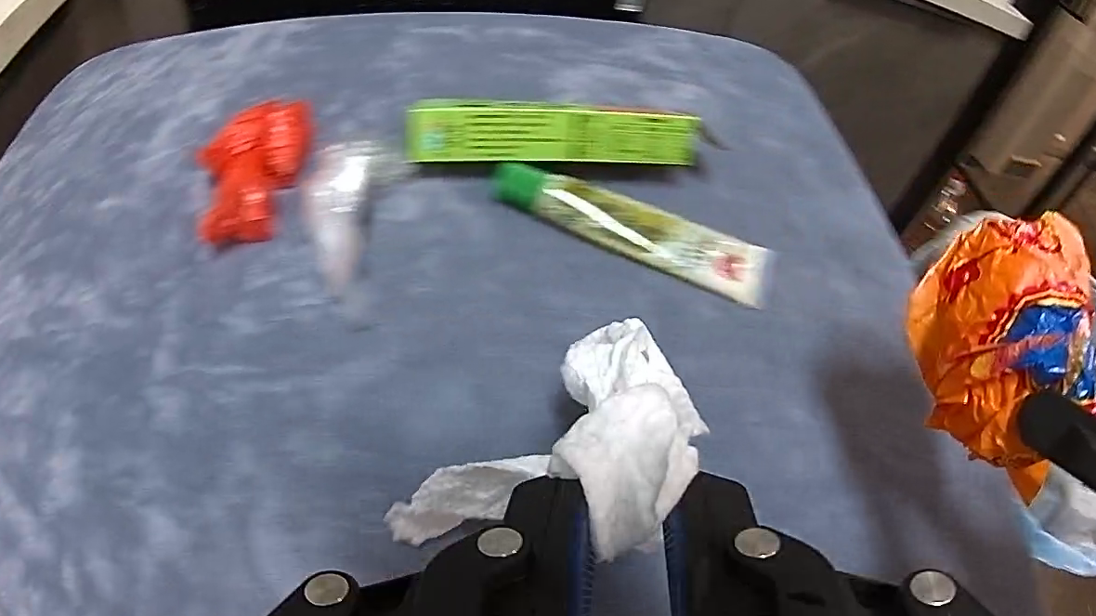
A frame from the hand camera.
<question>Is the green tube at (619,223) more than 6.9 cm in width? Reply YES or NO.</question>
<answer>NO</answer>
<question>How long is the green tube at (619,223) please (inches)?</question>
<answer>Roughly 5.7 in at its longest.</answer>
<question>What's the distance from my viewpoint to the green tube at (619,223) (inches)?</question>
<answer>It's 10.9 in away.</answer>
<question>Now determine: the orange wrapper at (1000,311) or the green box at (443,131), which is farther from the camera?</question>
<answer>Farther: the green box</answer>
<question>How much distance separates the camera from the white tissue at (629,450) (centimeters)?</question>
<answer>The white tissue at (629,450) sits about 10.2 cm away.</answer>
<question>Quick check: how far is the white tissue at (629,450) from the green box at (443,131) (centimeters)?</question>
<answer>Roughly 21.8 cm.</answer>
